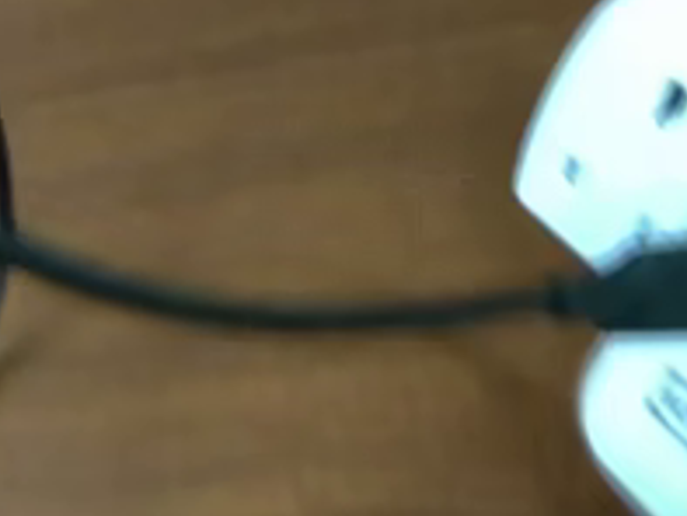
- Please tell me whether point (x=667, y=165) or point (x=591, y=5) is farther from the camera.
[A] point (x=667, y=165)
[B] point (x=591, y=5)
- [B] point (x=591, y=5)
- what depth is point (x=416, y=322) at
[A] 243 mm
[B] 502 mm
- [A] 243 mm
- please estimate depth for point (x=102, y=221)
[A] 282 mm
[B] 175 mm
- [A] 282 mm
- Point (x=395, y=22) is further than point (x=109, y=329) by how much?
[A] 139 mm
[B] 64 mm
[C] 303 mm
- [B] 64 mm
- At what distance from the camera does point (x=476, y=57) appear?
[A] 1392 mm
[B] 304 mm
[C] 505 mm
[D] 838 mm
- [B] 304 mm
